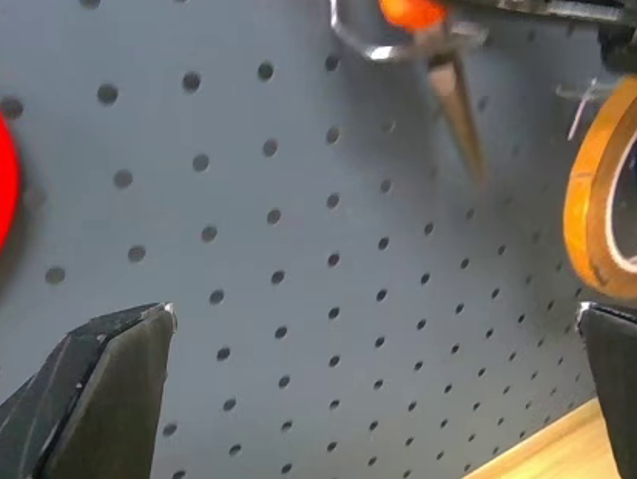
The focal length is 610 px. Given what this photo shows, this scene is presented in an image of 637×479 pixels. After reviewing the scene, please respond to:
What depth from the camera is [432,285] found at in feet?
0.89

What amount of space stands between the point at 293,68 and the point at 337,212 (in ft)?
0.18

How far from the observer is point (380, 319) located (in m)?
0.26

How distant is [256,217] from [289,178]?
1.7 centimetres

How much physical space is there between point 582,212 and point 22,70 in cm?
20.1

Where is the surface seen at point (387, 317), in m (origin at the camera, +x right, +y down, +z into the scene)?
(0.030, 0.034, 0.265)

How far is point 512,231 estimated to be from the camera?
0.29 metres

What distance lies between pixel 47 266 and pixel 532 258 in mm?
229

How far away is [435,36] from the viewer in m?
0.21

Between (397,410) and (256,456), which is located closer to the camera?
(256,456)

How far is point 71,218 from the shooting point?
17.4cm

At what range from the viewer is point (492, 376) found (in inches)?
12.96

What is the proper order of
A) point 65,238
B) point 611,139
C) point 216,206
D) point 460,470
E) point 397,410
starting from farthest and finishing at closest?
point 460,470
point 397,410
point 611,139
point 216,206
point 65,238

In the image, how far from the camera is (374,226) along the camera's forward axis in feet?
0.79

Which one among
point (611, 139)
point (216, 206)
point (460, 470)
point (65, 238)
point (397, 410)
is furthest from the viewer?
point (460, 470)

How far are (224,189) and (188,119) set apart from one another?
0.03 metres

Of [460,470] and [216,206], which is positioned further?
[460,470]

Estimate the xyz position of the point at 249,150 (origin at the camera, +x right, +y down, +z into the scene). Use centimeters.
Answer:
(-2.2, -2.8, 19.9)

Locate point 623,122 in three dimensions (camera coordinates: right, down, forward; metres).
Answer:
(0.112, -0.043, 0.223)

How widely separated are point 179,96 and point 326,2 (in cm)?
5.6

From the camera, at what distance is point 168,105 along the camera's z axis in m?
0.18

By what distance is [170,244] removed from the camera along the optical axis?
195 millimetres

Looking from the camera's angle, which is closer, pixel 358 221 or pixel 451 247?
pixel 358 221
